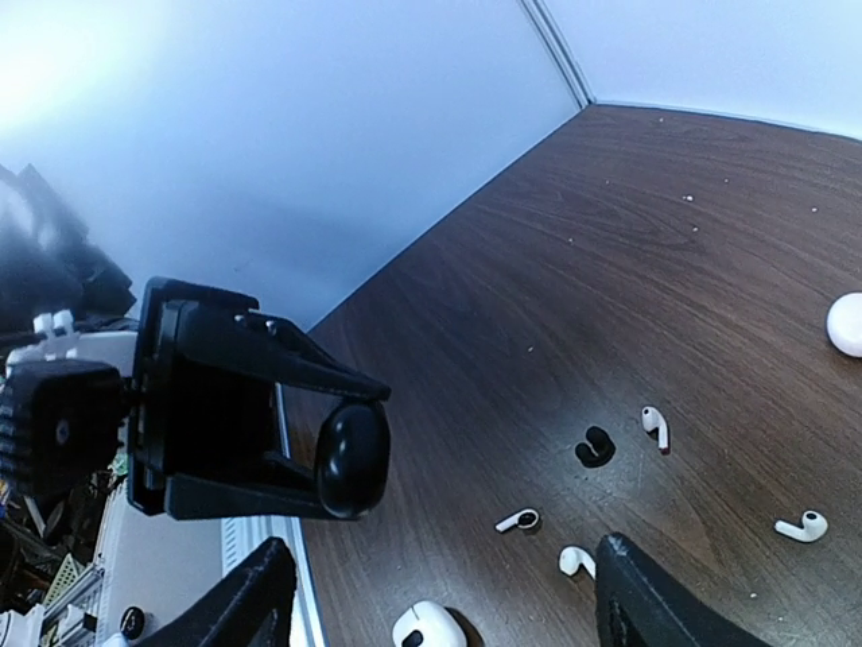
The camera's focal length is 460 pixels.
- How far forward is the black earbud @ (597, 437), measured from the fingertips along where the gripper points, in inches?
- 7.1 in.
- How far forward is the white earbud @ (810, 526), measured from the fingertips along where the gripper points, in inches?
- 2.1 in.
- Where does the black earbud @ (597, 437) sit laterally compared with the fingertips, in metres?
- Right: 0.110 m.
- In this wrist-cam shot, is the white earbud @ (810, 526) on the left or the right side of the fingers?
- Right.
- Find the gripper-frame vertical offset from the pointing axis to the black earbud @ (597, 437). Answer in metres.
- Down: 0.109 m.
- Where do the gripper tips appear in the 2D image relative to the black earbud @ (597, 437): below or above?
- Below.
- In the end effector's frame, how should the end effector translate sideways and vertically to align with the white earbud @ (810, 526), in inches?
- Right: 8.0 in, down: 3.4 in.
